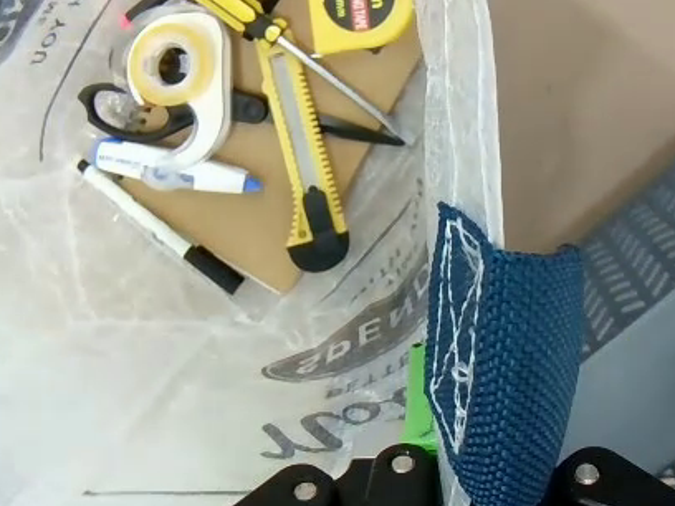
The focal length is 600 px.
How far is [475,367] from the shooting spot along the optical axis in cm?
8.8

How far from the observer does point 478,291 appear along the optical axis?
0.285ft

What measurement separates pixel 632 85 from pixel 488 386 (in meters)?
0.316

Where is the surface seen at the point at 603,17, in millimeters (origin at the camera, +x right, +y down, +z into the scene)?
(158, -143, 316)

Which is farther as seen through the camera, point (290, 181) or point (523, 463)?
point (290, 181)

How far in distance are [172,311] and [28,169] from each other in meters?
0.140

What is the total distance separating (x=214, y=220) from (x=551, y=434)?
333 mm

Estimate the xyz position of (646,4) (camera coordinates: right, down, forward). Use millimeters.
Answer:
(186, -153, 309)

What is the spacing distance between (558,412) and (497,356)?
0.050 feet

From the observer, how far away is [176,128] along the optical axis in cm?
37.4

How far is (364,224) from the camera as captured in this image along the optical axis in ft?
1.265

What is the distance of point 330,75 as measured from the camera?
0.354 meters

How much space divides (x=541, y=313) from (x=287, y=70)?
0.303 m

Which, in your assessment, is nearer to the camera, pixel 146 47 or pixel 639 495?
pixel 639 495

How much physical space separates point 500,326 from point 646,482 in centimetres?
4.2

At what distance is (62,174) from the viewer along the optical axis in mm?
378

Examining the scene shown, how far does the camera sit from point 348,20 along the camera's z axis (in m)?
0.331

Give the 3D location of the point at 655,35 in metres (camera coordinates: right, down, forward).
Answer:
(0.194, -0.135, 0.315)

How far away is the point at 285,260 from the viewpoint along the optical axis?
1.317 ft

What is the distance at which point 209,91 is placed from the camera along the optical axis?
35.8cm

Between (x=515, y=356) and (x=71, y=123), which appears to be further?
(x=71, y=123)
